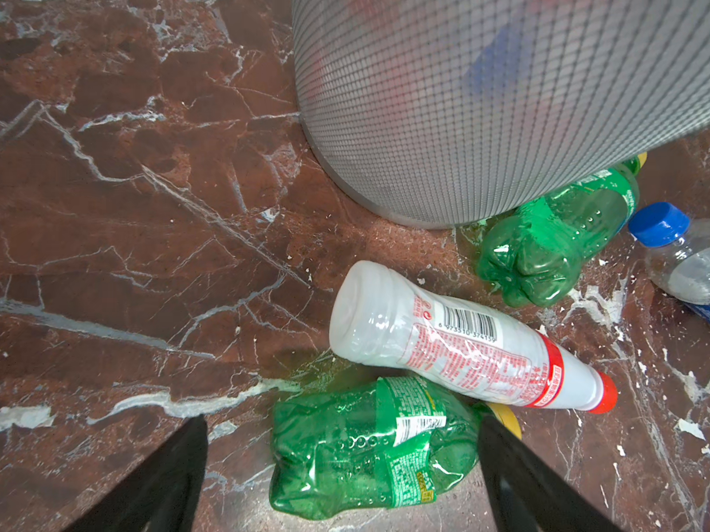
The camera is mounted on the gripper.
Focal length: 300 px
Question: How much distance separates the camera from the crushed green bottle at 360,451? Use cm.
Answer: Around 16.1 cm.

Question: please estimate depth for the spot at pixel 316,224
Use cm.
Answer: Roughly 22.2 cm from the viewpoint.

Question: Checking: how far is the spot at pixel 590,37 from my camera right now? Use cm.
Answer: 8.3 cm from the camera.

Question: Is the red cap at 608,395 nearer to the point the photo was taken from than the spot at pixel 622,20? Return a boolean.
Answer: False

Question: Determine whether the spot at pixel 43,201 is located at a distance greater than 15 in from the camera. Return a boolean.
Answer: False

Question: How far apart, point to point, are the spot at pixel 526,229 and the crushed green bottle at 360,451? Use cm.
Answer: approx 16.4 cm

